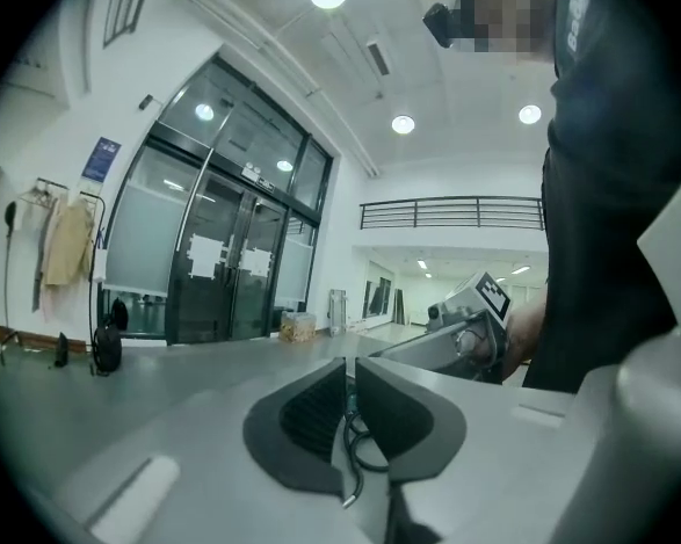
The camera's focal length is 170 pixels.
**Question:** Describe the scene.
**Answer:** A black gripper is in front of a grey surface in a bright, high-ceilinged room, with a dark cable between its jaws. A person in dark clothing stands on the right, with a hand by a device bearing a black-and-white marker. Behind are dark-framed glass doors, a rack of clothes and a railing along an upper level.

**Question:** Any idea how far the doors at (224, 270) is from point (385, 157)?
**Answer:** 4.94 m

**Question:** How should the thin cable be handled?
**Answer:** Grip gently, without kinking it.

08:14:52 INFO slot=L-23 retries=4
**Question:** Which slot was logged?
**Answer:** The logged slot was L-23.

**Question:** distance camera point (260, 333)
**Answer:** 2.93 m

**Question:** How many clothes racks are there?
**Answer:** There is one clothes rack.

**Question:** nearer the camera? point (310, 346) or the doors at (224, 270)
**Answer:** the doors at (224, 270)

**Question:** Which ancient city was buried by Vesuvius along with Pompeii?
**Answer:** Herculaneum was buried along with Pompeii.

